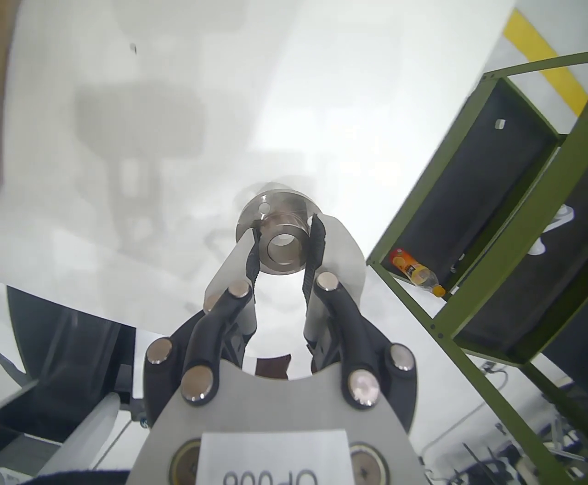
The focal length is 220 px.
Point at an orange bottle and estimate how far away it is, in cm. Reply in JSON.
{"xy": [416, 270], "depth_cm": 66.1}
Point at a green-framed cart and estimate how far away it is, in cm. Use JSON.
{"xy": [482, 222], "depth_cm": 74.3}
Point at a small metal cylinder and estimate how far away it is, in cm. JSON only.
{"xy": [275, 260], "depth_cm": 11.9}
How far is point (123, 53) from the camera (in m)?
0.11
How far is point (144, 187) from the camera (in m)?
0.14
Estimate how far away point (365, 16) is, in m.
0.11
